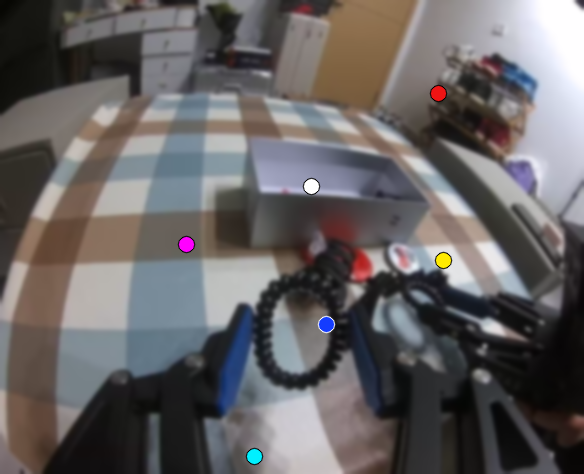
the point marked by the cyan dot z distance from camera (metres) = 0.117
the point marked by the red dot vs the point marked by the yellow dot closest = point marked by the yellow dot
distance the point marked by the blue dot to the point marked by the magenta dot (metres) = 0.140
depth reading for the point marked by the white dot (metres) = 0.315
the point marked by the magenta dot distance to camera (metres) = 0.221
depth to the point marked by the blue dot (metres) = 0.198
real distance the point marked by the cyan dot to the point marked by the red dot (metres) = 2.006
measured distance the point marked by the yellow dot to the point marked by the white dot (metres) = 0.192
